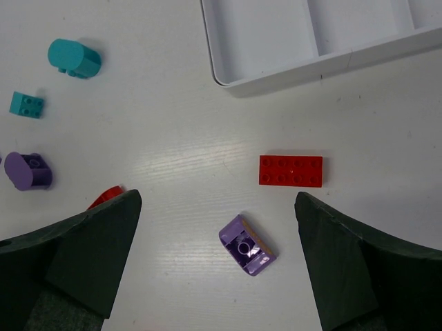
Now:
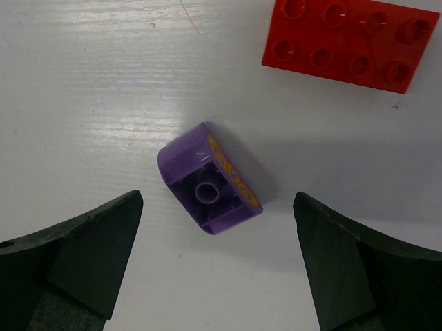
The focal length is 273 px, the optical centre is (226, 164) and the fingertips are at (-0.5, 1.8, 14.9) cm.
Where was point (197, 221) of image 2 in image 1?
[241, 265]
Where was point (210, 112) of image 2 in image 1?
[242, 209]
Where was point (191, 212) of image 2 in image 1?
[237, 260]
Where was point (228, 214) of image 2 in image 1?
[257, 260]
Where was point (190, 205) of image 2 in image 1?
[236, 256]
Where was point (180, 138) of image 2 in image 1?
[229, 223]
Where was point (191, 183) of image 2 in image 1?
[236, 243]
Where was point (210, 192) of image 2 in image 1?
[245, 248]
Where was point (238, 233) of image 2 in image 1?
[267, 279]
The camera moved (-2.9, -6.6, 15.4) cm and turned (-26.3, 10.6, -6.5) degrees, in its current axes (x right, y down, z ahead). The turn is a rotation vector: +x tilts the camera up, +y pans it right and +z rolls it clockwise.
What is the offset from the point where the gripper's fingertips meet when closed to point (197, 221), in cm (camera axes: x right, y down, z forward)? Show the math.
Match in image 1: (241, 265)
Lens distortion: small
Without the rotation = (241, 265) rotated by (26.3, -10.6, 6.5) degrees = (186, 134)
Disparity in y = 134 - 221 = -87 px
Pixels from centre = 134 - 164 = -30 px
Depth = (focal length · move down - pixels from centre · move ahead) / disparity = (273 · (-6.6) - (-30) · 15.4) / (-87) = (-1801.8 - (-462)) / (-87) = -1339.8 / (-87) = 15.4 cm
Right of the camera = (x - centre x) · depth / focal length = (197 - 226) · 15.4 / 273 = -1.6 cm
Down from the camera = (y - centre y) · depth / focal length = (221 - 164) · 15.4 / 273 = 3.2 cm
Offset = (right, down, depth) - fingertips = (-1.6, 3.2, 15.4) - (-0.5, 1.8, 14.9) = (-1.1, 1.4, 0.5) cm
Between the fingers? maybe
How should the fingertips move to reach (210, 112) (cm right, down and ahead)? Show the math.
Match in image 1: (242, 209)
Lens distortion: small
Without the rotation = (242, 209) rotated by (26.3, -10.6, 6.5) degrees = (192, 79)
Disparity in y = 79 - 112 = -33 px
Pixels from centre = 79 - 164 = -85 px
Depth = (focal length · move down - pixels from centre · move ahead) / disparity = (273 · (-6.6) - (-85) · 15.4) / (-33) = (-1801.8 - (-1309)) / (-33) = -492.8 / (-33) = 14.9 cm
Right of the camera = (x - centre x) · depth / focal length = (210 - 226) · 14.9 / 273 = -0.9 cm
Down from the camera = (y - centre y) · depth / focal length = (112 - 164) · 14.9 / 273 = -2.8 cm
Offset = (right, down, depth) - fingertips = (-0.9, -2.8, 14.9) - (-0.5, 1.8, 14.9) = (-0.4, -4.6, 0.0) cm
Between the fingers? no
